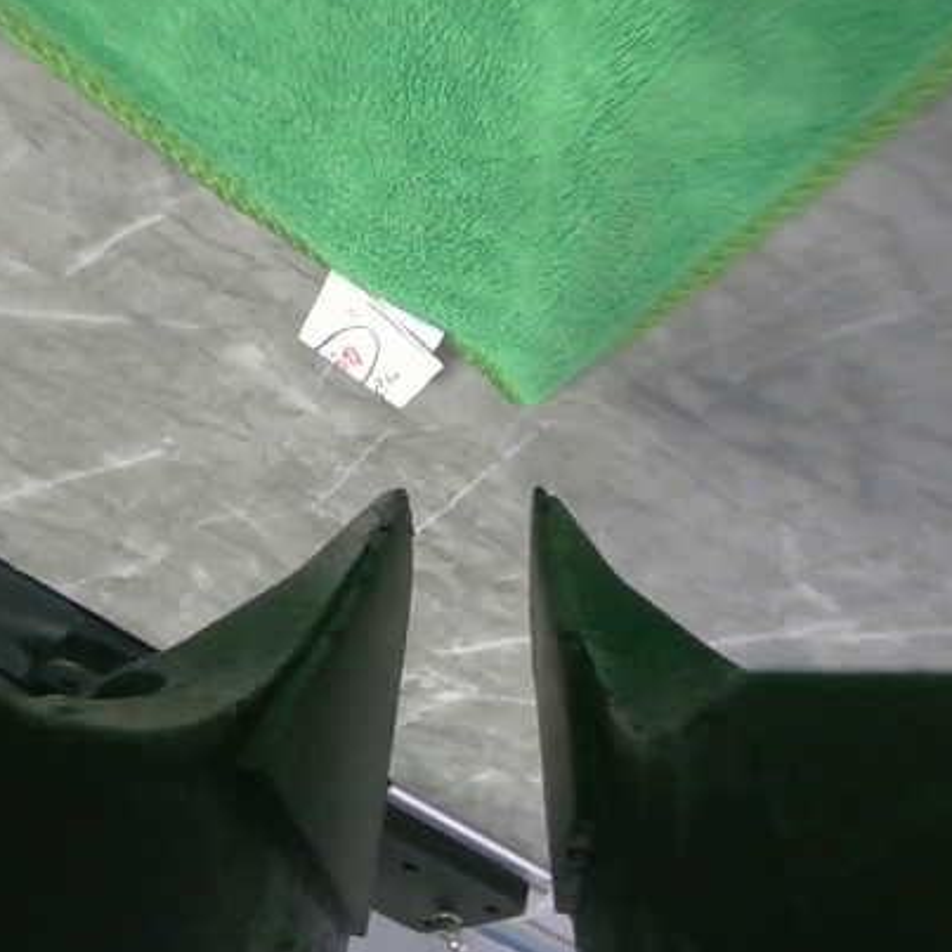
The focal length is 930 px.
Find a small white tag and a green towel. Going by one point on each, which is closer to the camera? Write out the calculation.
Small white tag: pixel (357, 331), depth ~ 18.2 cm
Green towel: pixel (520, 79), depth ~ 14.5 cm
Comparison: 14.5 < 18.2
Closer to the camera: green towel
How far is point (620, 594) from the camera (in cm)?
10.1
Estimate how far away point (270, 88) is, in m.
0.15
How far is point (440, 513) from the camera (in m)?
0.22
